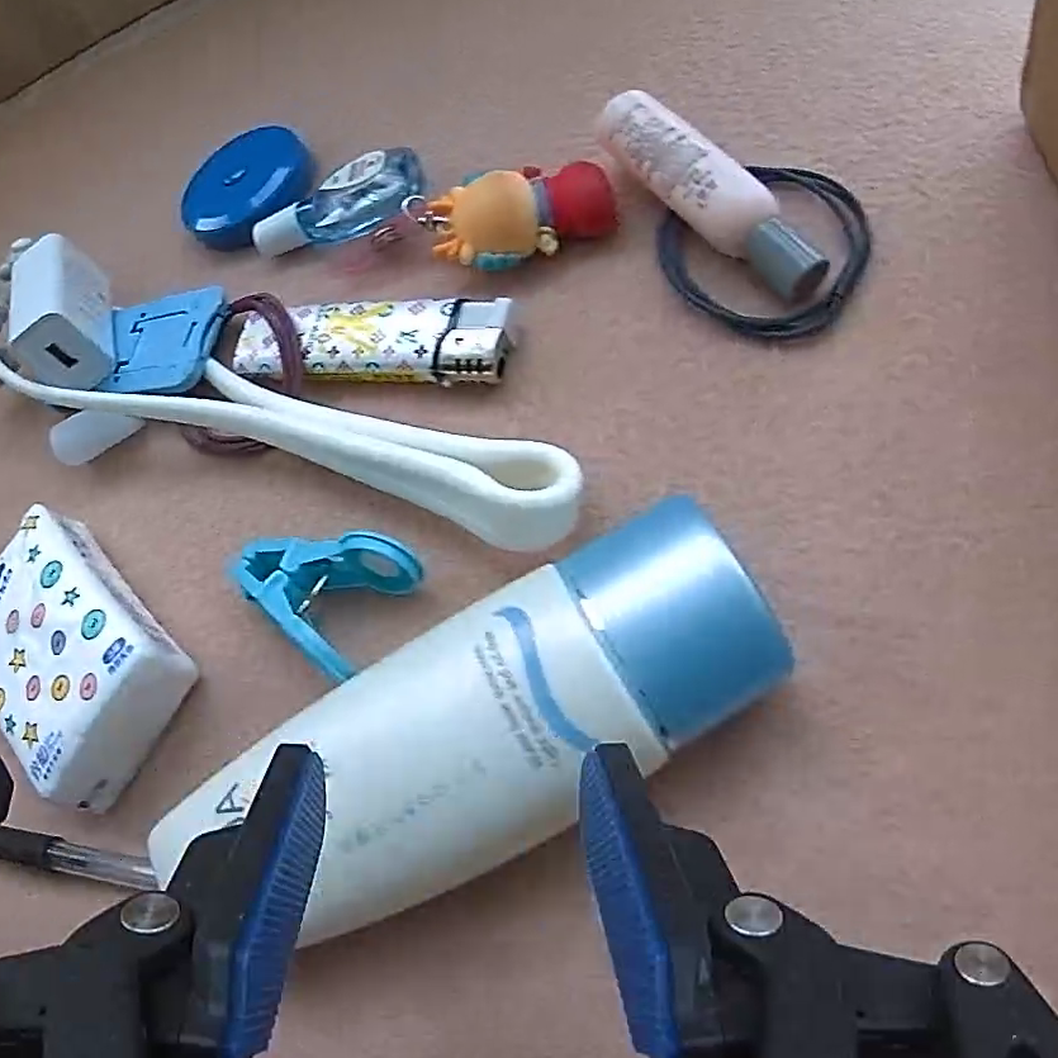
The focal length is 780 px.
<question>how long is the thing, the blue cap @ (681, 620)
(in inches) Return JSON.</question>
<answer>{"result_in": 1.6}</answer>
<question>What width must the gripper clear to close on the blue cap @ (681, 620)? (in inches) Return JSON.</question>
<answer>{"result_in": 1.1}</answer>
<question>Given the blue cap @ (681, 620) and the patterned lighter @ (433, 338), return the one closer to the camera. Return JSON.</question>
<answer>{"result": "blue cap"}</answer>
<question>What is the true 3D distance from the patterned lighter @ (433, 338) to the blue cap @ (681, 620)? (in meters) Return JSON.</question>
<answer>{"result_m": 0.097}</answer>
